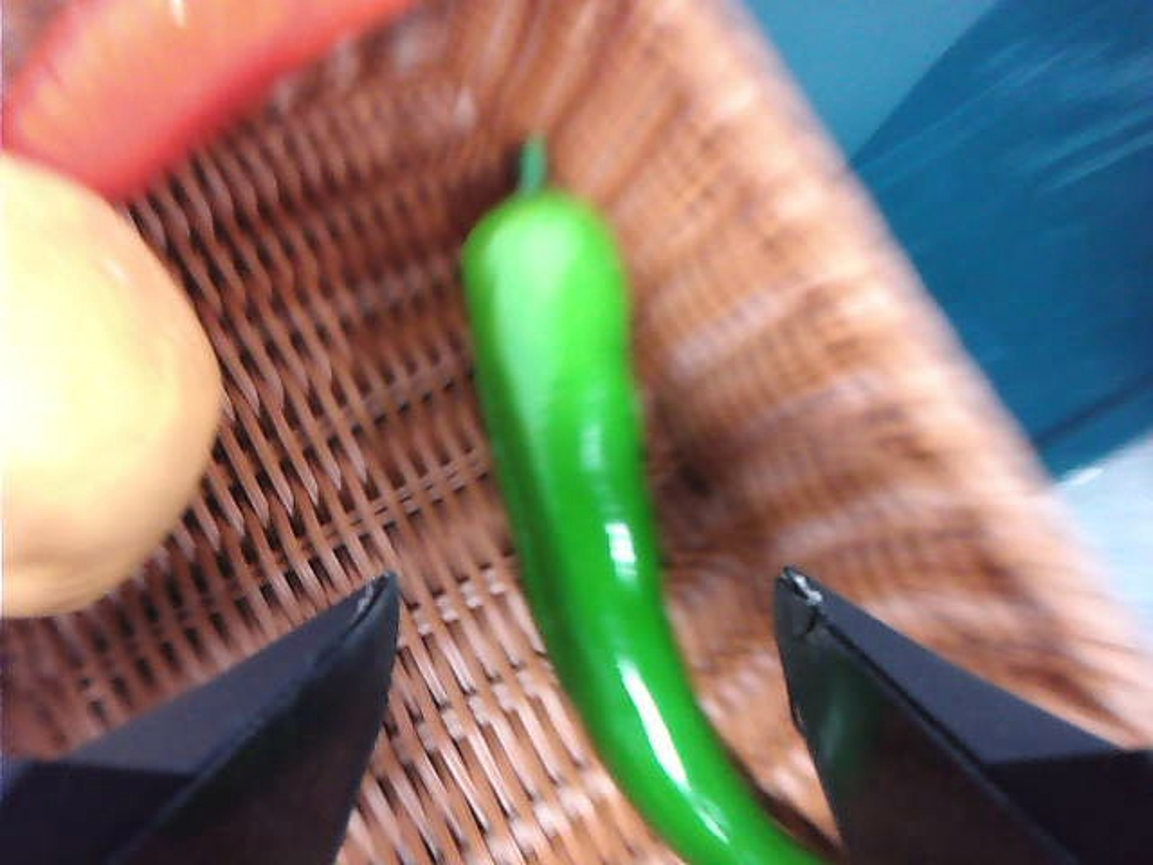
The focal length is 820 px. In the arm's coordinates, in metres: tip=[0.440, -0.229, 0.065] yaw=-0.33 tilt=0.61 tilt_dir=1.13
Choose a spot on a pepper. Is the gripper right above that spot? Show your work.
Pepper: at (579, 521)
Going straight down, the gripper lands at: (584, 601)
Error right in the picture ≈ -0.001 m
Error up in the picture ≈ 0.015 m
Picture right, in the arm's axes = (cos(yaw), sin(yaw)) = (cos(-0.33), sin(-0.33)) = (0.946, -0.324)
Picture up, in the arm's axes = (-sin(yaw), cos(yaw)) = (0.324, 0.946)
Move = error right · picture right + error up · picture up = -0.001 · (0.946, -0.324) + 0.015 · (0.324, 0.946) = (0.004, 0.015) m
Target = tip + move = (0.440, -0.229) + (0.004, 0.015) = (0.444, -0.214) m
Length of the move = √(0.004² + 0.015²) = 0.016 m
Lined up (within 0.02 m)? 0.016 < 0.02, so yes
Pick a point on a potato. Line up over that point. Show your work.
Potato: at (81, 397)
Going straight down, the gripper lands at: (584, 601)
Error right in the picture ≈ -0.074 m
Error up in the picture ≈ 0.028 m
Picture right, in the arm's axes = (cos(yaw), sin(yaw)) = (cos(-0.33), sin(-0.33)) = (0.946, -0.324)
Picture up, in the arm's axes = (-sin(yaw), cos(yaw)) = (0.324, 0.946)
Move = error right · picture right + error up · picture up = -0.074 · (0.946, -0.324) + 0.028 · (0.324, 0.946) = (-0.061, 0.050) m
Target = tip + move = (0.440, -0.229) + (-0.061, 0.050) = (0.379, -0.179) m
Length of the move = √((-0.061)² + 0.050²) = 0.079 m
Lined up before moving (within 0.02 m)? 0.079 ≥ 0.02, so no
